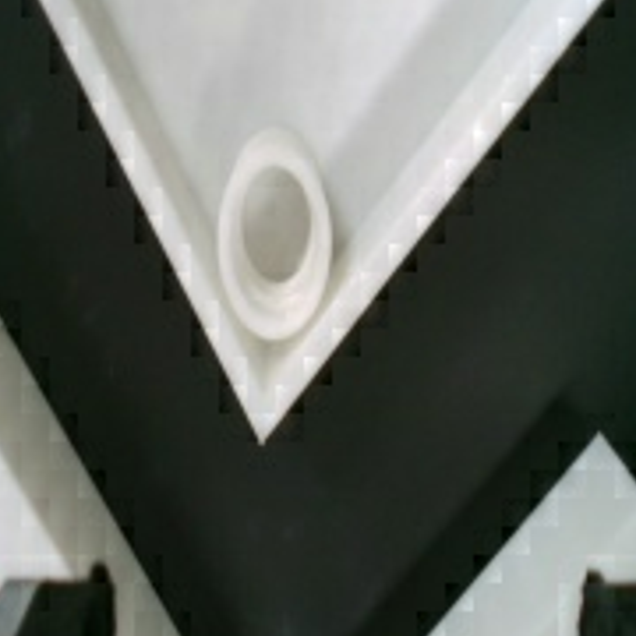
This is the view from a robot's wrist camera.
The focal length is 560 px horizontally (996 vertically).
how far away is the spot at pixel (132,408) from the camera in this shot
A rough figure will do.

19 cm

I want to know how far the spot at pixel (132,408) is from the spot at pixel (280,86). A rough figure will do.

8 cm

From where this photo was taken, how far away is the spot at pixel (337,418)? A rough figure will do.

20 cm

